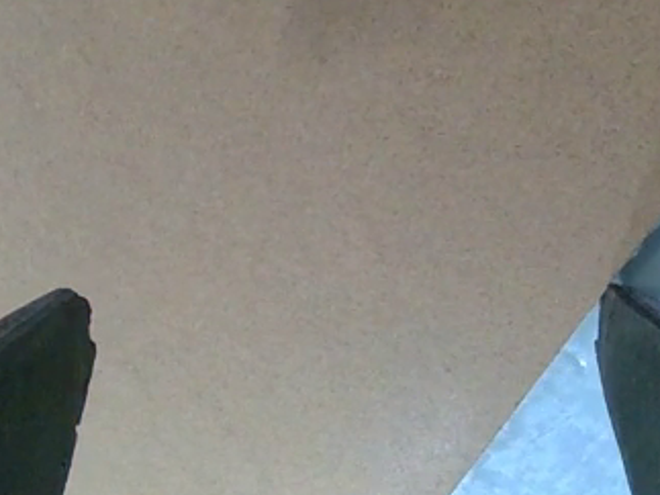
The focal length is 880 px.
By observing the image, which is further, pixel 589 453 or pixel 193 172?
pixel 193 172

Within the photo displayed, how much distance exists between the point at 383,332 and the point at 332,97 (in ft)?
0.16

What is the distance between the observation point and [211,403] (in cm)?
21.4

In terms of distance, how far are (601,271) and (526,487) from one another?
54mm

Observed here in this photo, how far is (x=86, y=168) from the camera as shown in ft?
0.66

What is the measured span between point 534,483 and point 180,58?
0.357ft

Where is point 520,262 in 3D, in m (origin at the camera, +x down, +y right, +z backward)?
(0.003, 0.033, -0.152)

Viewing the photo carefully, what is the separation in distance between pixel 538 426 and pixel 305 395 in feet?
0.17

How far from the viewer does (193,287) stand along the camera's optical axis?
199 millimetres

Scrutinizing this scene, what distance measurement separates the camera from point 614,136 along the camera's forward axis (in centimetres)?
13.3

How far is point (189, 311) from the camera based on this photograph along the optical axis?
0.20 metres

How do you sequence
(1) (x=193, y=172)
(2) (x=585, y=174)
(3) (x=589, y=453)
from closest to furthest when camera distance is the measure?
(2) (x=585, y=174)
(3) (x=589, y=453)
(1) (x=193, y=172)

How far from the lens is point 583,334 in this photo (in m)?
0.15

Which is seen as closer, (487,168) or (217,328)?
(487,168)

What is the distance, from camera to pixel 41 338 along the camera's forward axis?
127 mm

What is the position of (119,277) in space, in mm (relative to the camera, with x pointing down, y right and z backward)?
(7, -50, -213)

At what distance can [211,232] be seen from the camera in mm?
189

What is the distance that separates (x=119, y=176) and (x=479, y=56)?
9.3 cm

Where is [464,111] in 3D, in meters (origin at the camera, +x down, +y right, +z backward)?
(-0.023, 0.022, -0.145)

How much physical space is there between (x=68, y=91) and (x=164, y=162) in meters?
0.03

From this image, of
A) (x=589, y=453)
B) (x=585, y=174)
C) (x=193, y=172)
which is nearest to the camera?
(x=585, y=174)

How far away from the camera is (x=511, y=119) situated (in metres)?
0.14

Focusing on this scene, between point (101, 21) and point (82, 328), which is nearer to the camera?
point (82, 328)
